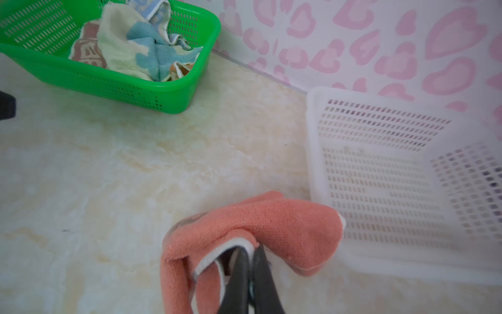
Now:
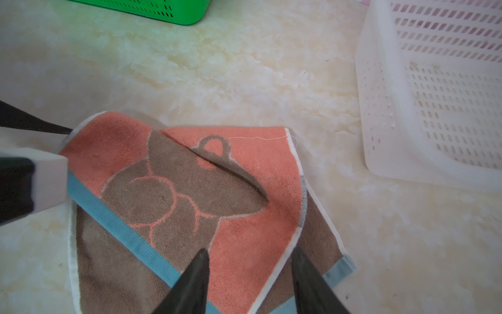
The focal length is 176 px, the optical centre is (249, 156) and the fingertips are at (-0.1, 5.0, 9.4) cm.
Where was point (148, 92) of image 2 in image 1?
[138, 176]
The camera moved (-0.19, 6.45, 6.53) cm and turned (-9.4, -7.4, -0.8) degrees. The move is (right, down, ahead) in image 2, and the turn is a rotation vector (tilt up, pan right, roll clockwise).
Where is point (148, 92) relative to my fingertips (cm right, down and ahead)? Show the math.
In image 1: (138, 176)
Lens distortion: small, but non-square pixels can throw off triangulation
Estimated depth ≈ 25.2 cm
Right of the camera ≈ -14.5 cm
Down from the camera ≈ -8.6 cm
From the fingertips = (right, down, depth) − fingertips = (-14.5, -8.6, 25.2) − (-0.1, 5.0, 9.4) = (-14.4, -13.6, 15.8) cm
Between the fingers? no
